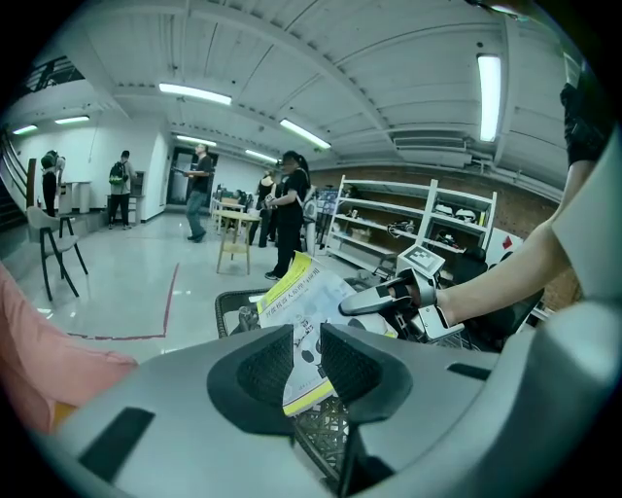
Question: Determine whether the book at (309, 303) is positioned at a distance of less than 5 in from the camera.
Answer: No.

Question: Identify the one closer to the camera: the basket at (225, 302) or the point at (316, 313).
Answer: The point at (316, 313).

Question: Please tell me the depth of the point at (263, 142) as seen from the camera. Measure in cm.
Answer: 393.8 cm.

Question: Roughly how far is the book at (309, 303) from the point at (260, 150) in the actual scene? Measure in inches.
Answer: 218.5 in.

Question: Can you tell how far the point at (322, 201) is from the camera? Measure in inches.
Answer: 159.7 in.

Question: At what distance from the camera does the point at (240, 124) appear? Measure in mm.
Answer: 2950 mm.

